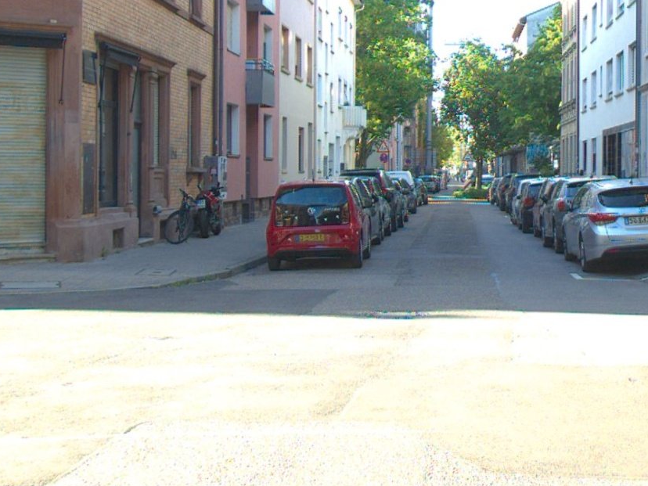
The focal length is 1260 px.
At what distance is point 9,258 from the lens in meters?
20.6

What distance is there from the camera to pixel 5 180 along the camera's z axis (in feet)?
67.2

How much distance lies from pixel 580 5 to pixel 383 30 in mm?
21122

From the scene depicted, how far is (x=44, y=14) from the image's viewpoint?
20.5m

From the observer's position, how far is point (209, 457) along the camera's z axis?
23.3 ft

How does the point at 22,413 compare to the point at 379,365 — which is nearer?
the point at 22,413

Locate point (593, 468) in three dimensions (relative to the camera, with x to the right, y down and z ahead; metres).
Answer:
(1.42, 1.13, 6.60)

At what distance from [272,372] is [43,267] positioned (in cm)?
1130

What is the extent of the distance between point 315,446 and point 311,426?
61cm

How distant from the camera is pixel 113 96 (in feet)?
79.5

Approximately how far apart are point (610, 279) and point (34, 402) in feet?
40.3

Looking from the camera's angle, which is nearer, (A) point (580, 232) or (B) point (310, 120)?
(A) point (580, 232)

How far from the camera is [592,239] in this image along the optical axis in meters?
20.6

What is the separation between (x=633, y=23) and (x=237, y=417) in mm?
35412

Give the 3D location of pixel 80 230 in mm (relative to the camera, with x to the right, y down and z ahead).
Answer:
(-3869, -206, 20959)

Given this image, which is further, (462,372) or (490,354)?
(490,354)

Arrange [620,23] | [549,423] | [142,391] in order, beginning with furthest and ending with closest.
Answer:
[620,23] > [142,391] > [549,423]

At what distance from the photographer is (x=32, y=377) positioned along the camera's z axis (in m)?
10.2

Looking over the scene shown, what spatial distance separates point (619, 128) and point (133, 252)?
2539 centimetres

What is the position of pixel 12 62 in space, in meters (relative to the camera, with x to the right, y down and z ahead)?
(-4.82, -2.71, 20.45)

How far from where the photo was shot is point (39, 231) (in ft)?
68.4

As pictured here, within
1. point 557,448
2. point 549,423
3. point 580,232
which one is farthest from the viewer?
point 580,232

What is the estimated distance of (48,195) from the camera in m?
20.9
